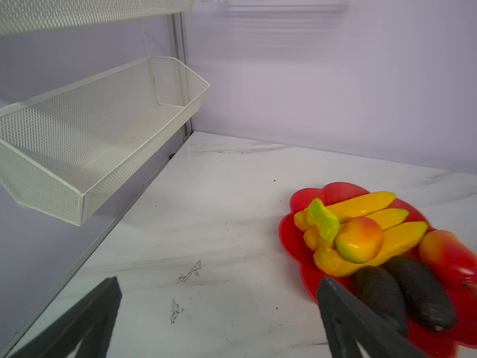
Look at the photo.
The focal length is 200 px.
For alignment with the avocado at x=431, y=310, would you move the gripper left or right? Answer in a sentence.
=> Aligning the TCP with the avocado at x=431, y=310 requires a shift to the right.
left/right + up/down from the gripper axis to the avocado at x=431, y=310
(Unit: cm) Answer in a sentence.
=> The in-plane displacement from the gripper axis to the avocado at x=431, y=310 amounts to 23.7cm to the right and 13.7cm down.
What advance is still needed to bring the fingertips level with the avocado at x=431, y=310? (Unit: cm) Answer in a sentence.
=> Ignoring sideways offset, the avocado at x=431, y=310 is ahead of the fingertips along the gripper's pointing direction by 7.3cm.
